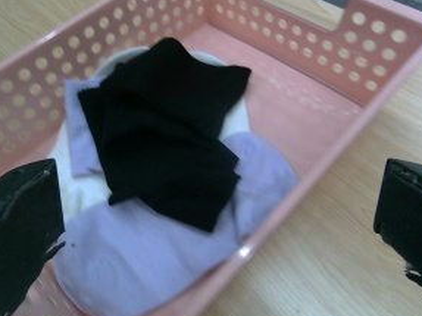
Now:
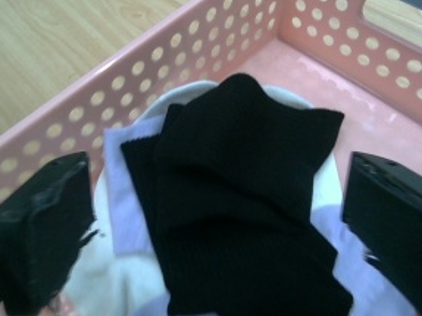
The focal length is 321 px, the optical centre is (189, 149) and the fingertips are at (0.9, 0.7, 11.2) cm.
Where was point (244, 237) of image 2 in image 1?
[169, 149]
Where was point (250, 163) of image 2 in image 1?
[172, 97]
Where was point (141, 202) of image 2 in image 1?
[93, 135]
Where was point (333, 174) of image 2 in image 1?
[242, 113]
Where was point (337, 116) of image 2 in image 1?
[245, 71]
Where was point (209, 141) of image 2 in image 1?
[139, 77]
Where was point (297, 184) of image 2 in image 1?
[210, 114]
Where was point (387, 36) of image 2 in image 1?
[276, 9]
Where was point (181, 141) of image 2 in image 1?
[121, 78]
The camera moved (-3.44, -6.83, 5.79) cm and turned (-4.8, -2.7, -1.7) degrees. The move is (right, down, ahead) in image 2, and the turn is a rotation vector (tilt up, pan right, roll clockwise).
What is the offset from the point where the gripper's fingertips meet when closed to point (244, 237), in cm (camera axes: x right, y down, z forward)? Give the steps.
In image 1: (169, 149)
Lens distortion: small
With the camera's turn undone = (169, 149) rotated by (4.8, 2.7, 1.7) degrees = (185, 122)
Parallax in y = 122 - 237 = -115 px
Pixels from centre = 122 - 149 = -27 px
Depth = (focal length * move down - pixels from centre * move ahead) / parallax = (321 * (-6.83) - (-27) * 5.79) / (-115) = (-2192.43 - (-156.33)) / (-115) = -2036.1 / (-115) = 17.7 cm
Right of the camera = (x - centre x) * depth / focal length = (244 - 189) * 17.7 / 321 = 3.0 cm
Down from the camera = (y - centre y) * depth / focal length = (237 - 149) * 17.7 / 321 = 4.9 cm
Offset = (right, down, depth) - fingertips = (3.0, 4.9, 17.7) - (0.9, 0.7, 11.2) = (2.1, 4.2, 6.5) cm
Is that point where the fingertips would close? no
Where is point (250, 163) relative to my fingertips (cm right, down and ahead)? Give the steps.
In image 1: (172, 97)
Lens distortion: small
With the camera's turn undone = (172, 97) rotated by (4.8, 2.7, 1.7) degrees = (189, 69)
Parallax in y = 69 - 163 = -94 px
Pixels from centre = 69 - 149 = -80 px
Depth = (focal length * move down - pixels from centre * move ahead) / parallax = (321 * (-6.83) - (-80) * 5.79) / (-94) = (-2192.43 - (-463.2)) / (-94) = -1729.23 / (-94) = 18.4 cm
Right of the camera = (x - centre x) * depth / focal length = (250 - 189) * 18.4 / 321 = 3.5 cm
Down from the camera = (y - centre y) * depth / focal length = (163 - 149) * 18.4 / 321 = 0.8 cm
Offset = (right, down, depth) - fingertips = (3.5, 0.8, 18.4) - (0.9, 0.7, 11.2) = (2.6, 0.1, 7.2) cm
Is that point where the fingertips would close? no
